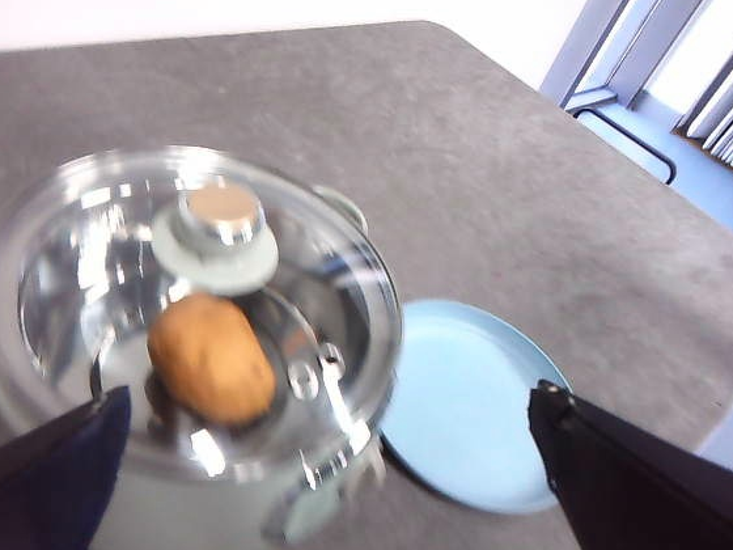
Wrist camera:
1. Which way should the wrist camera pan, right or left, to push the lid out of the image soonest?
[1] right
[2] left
[1] right
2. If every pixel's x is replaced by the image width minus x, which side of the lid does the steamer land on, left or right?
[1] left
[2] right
[1] left
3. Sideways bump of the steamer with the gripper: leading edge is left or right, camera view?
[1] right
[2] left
[2] left
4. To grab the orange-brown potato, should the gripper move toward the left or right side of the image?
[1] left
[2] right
[1] left
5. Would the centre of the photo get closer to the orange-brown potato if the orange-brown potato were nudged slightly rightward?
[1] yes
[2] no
[1] yes
